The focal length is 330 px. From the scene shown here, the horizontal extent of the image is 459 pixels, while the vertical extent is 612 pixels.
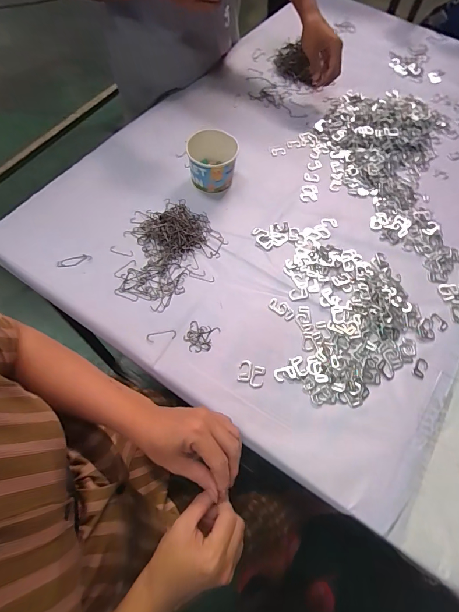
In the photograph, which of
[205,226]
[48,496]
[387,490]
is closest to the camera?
[48,496]

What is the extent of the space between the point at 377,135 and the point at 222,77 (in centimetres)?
40.5

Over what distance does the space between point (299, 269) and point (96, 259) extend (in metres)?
0.346

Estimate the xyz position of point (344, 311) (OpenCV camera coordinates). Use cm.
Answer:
(18.7, 1.0, 53.8)

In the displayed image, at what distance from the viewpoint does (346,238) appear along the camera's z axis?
23.94 inches

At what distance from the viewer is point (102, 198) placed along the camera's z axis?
64.0 centimetres

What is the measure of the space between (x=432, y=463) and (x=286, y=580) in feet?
2.897

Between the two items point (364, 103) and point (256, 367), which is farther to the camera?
point (364, 103)

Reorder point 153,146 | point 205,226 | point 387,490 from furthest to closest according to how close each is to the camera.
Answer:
point 153,146 > point 205,226 > point 387,490

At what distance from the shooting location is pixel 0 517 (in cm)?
23.2

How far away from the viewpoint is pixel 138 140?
71.0 centimetres

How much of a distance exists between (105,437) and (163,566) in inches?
6.96

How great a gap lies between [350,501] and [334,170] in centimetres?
60.1

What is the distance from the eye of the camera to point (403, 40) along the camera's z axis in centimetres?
93.4

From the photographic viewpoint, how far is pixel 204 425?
1.130ft

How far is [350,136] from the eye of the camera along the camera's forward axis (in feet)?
2.361

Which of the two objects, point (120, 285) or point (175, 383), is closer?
point (175, 383)

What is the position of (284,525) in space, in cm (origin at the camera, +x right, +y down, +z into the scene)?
(12.9, 51.5, 77.1)

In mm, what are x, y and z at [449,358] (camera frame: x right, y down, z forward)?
(340, 82, 511)

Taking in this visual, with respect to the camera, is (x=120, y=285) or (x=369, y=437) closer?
(x=369, y=437)

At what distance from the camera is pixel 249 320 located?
0.526 metres

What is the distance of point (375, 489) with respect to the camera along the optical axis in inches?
16.65

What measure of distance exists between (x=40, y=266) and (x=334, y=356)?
0.493 meters
